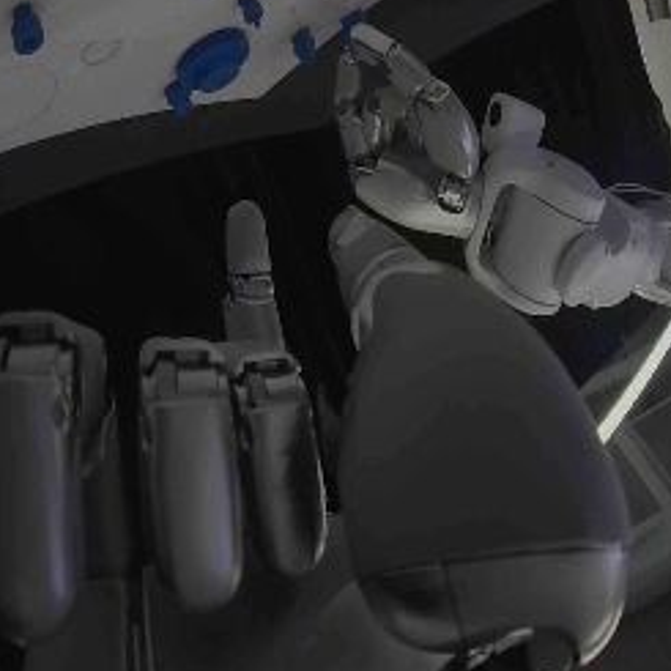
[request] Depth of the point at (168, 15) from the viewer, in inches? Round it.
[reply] 7 inches.
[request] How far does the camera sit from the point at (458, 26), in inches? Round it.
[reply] 20 inches.
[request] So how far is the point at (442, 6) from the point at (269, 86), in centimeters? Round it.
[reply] 25 centimeters.
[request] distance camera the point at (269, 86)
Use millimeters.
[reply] 400 millimeters.
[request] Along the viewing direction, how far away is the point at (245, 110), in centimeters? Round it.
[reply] 45 centimeters.
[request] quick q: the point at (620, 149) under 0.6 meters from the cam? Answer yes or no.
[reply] No.
